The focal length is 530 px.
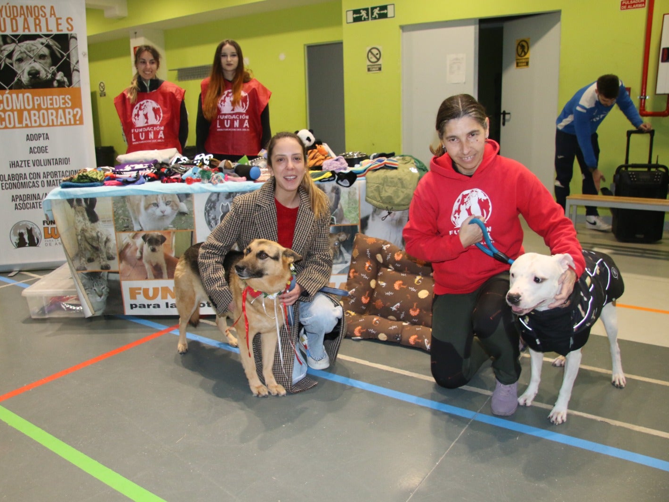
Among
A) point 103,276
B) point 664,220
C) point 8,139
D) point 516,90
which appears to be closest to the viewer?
point 103,276

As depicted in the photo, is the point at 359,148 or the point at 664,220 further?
the point at 359,148

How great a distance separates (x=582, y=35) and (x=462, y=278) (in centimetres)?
492

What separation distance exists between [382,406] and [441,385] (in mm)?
323

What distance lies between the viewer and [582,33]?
599 centimetres

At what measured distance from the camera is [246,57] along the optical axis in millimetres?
9353

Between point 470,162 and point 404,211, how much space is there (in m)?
1.34

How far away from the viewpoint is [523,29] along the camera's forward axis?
672 cm

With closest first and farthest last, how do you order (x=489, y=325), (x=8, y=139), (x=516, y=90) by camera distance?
(x=489, y=325)
(x=8, y=139)
(x=516, y=90)

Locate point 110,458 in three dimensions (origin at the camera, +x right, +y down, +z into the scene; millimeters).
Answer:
(-877, 813, 2054)

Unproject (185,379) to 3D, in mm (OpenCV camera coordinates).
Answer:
(-769, 661, 2707)

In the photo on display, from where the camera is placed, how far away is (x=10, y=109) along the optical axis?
4.61 meters

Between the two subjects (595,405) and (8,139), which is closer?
(595,405)

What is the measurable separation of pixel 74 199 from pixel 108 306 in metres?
0.74

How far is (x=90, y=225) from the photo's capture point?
338cm

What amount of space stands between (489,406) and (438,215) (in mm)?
883

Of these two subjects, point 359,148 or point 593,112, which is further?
point 359,148

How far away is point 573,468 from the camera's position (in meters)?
1.95

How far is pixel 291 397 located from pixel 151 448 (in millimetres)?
669

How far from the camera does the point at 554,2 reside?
608cm

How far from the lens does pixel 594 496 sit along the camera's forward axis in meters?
1.80

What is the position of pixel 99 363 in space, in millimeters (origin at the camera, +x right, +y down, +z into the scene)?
(-1301, 623, 2892)

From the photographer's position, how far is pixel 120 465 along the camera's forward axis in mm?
2010
